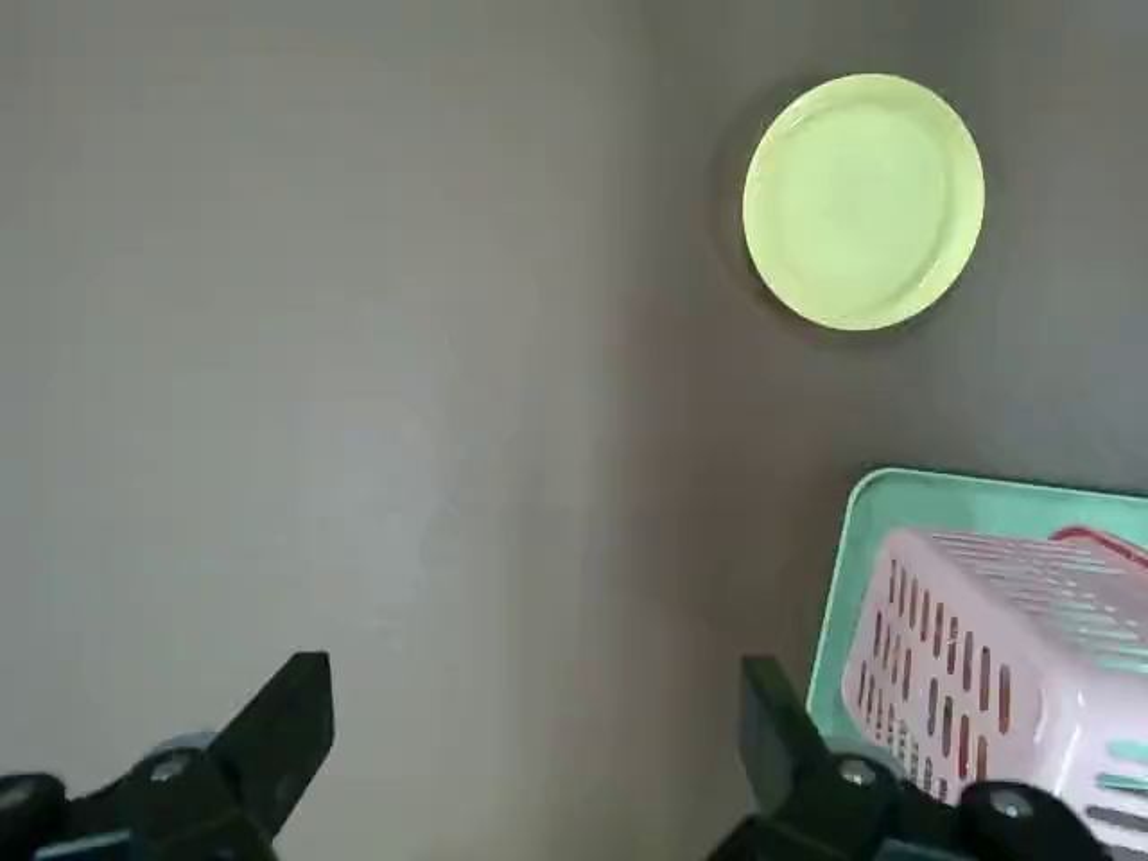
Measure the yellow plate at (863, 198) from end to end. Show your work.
True span: about 18.7 cm
Opposite edges: (862, 74), (862, 330)
Apparent span = 330 - 74 = 256 px
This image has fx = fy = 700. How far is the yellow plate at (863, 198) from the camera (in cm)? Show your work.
Distance from the camera = focal length * true span / apparent span = 700 * 18.7 / 256 = 51.1 cm
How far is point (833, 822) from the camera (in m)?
0.085
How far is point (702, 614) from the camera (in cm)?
59.1
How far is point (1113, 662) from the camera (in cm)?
27.4
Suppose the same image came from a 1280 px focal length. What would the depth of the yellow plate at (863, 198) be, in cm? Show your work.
Distance from the camera = focal length * true span / apparent span = 1280 * 18.7 / 256 = 93.5 cm
